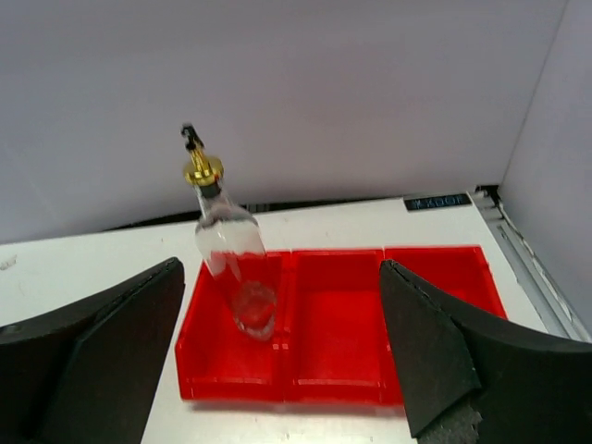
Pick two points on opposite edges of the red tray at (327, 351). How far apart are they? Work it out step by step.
Physical size: about 17.9 cm
Edge pixels: (339, 250), (341, 401)
Apparent size = sqrt((341 - 339)^2 + (401 - 250)^2) = 151 px
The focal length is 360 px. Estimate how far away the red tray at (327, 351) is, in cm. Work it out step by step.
Distance = focal length * physical size / apparent size = 360 * 17.9 / 151 = 42.7 cm
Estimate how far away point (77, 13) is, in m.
0.444
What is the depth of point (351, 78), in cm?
50.8
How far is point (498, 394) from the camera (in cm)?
6.3
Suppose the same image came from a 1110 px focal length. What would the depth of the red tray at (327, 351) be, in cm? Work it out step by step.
Distance = focal length * physical size / apparent size = 1110 * 17.9 / 151 = 131.6 cm
